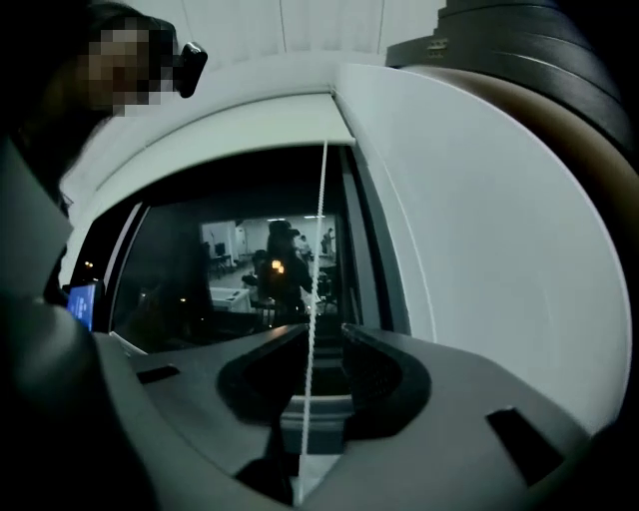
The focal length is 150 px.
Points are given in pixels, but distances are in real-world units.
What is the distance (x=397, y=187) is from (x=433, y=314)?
0.210 meters

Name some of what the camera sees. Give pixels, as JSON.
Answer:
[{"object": "bead chain", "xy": [317, 250]}]

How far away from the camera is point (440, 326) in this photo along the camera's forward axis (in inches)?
5.58

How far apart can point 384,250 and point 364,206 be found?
0.409 ft

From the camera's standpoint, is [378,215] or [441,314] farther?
[378,215]

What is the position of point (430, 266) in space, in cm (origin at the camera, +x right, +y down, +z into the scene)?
(14.1, 1.9, 16.7)

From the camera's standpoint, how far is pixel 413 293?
0.207 metres

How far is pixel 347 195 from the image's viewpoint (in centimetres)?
37.7

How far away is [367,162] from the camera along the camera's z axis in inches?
14.85

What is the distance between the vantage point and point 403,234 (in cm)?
23.5

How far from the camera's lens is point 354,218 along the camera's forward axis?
340 millimetres

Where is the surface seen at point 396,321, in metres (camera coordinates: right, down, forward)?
(0.121, 0.111, 0.212)

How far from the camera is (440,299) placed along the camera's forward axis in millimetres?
146

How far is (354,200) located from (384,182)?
0.092m

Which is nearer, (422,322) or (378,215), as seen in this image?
(422,322)

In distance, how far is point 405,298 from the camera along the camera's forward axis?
0.225 m

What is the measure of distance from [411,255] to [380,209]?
5.68 inches

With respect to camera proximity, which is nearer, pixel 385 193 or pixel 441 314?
pixel 441 314
